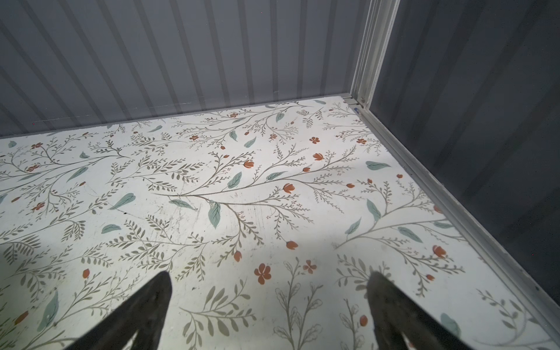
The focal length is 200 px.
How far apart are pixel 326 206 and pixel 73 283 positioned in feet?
0.894

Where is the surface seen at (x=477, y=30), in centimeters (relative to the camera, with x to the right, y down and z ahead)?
(24.6, -15.5, 23.3)

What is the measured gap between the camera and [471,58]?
0.792 ft

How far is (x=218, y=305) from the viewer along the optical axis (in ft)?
0.571

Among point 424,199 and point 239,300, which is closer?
point 239,300

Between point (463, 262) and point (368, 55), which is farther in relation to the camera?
point (368, 55)

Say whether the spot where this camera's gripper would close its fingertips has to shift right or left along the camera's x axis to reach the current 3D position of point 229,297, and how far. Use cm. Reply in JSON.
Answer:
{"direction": "left", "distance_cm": 3.6}

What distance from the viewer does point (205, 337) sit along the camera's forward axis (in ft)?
0.522

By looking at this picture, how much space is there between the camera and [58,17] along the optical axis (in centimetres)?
32.4

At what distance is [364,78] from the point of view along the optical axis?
441 mm

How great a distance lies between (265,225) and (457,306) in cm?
17.9

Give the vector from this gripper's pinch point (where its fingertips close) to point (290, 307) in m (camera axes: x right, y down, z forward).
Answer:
(0.019, 0.060, 0.075)

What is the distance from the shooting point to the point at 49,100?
403mm

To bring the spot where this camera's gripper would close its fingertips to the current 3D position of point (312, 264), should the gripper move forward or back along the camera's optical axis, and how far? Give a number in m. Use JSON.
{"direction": "forward", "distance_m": 0.099}

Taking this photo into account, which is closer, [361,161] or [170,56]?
[361,161]

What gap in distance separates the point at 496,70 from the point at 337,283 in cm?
28.1

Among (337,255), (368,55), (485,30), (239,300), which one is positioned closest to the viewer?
(239,300)

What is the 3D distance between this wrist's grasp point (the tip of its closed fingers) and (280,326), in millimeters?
97

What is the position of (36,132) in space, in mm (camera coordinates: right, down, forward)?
(-488, -74, 410)

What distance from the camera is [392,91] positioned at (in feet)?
1.245

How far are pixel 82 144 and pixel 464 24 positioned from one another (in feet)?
2.006

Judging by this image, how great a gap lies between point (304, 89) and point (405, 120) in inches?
8.49

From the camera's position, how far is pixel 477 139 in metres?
0.246

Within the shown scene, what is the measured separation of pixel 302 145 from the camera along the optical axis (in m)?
0.320

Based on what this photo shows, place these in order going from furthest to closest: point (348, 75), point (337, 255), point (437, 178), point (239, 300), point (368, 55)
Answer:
point (348, 75), point (368, 55), point (437, 178), point (337, 255), point (239, 300)

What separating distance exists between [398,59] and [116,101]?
1.866 ft

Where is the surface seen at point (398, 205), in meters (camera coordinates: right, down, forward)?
(0.151, 0.039, 0.231)
